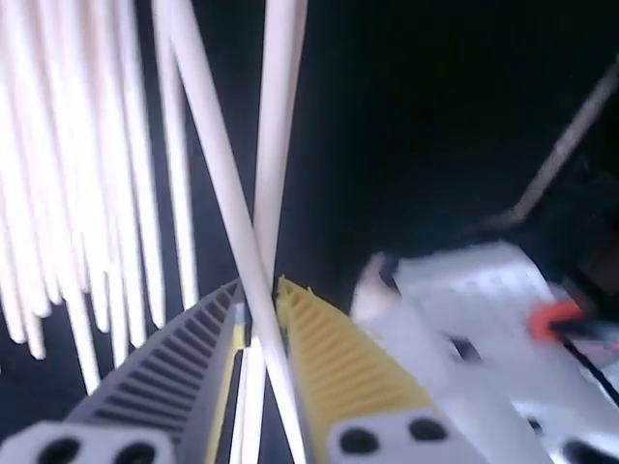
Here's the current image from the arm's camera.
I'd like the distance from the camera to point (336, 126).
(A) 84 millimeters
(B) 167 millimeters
(B) 167 millimeters

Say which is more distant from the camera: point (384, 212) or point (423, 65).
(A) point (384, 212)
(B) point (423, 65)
(A) point (384, 212)

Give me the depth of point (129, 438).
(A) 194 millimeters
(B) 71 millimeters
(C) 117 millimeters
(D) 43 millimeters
(B) 71 millimeters

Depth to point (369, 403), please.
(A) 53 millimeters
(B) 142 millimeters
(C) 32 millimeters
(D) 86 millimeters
(D) 86 millimeters

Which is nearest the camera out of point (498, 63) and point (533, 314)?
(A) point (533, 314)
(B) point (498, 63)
(B) point (498, 63)

